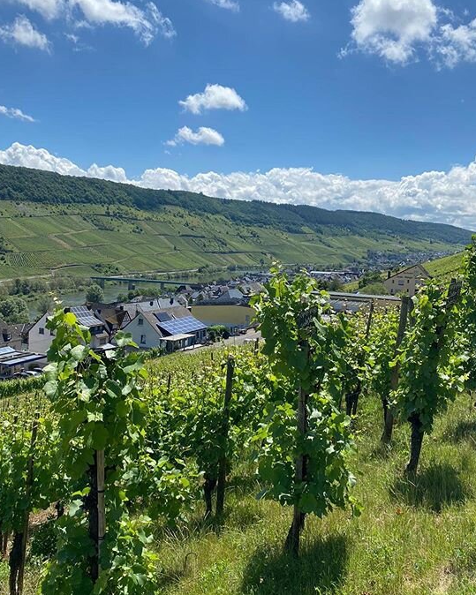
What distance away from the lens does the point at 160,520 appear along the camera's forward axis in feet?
29.7

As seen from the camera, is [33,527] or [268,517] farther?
[33,527]

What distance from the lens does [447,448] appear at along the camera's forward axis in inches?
321

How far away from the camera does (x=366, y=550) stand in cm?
532

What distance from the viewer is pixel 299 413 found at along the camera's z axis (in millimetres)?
5853

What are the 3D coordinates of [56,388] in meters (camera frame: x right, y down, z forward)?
(-1.47, 0.74, 3.65)

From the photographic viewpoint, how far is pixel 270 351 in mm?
5543

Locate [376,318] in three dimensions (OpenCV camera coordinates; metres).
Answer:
(5.67, 0.86, 18.00)

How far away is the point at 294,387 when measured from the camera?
6619 mm

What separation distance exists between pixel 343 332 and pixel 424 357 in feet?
9.01

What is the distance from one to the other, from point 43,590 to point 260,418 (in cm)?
523

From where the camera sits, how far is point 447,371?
7.65m

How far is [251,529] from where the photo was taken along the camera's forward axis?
23.7ft

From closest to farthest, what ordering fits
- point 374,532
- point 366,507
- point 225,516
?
point 374,532, point 366,507, point 225,516

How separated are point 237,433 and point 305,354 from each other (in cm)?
391

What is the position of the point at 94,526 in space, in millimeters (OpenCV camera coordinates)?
(-1338, 2148, 4252)

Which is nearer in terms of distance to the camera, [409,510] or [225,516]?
[409,510]

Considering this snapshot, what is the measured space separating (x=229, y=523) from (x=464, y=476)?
3992mm

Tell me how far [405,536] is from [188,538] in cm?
389

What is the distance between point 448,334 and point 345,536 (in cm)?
373

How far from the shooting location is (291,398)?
7385 millimetres

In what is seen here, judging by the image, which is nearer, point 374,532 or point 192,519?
point 374,532

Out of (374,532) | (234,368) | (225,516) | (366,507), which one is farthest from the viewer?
(234,368)
